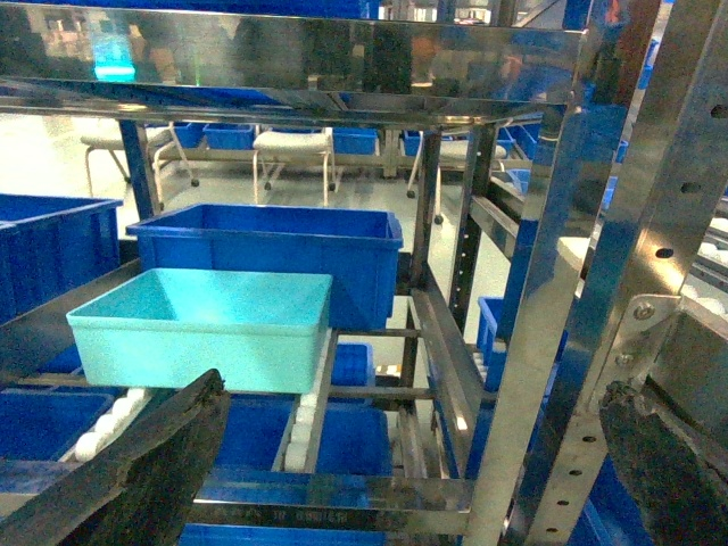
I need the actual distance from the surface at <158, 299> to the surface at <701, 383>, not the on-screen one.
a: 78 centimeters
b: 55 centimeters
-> a
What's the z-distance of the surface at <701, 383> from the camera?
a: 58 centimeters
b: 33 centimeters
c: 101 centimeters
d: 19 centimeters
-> b
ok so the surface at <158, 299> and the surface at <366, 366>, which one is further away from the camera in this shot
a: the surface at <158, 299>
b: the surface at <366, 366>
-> b
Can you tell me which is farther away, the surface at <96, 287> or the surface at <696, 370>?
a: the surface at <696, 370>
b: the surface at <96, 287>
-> b
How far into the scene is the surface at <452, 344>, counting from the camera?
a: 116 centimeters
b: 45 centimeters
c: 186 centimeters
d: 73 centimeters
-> d
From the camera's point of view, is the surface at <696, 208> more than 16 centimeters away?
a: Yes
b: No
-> a
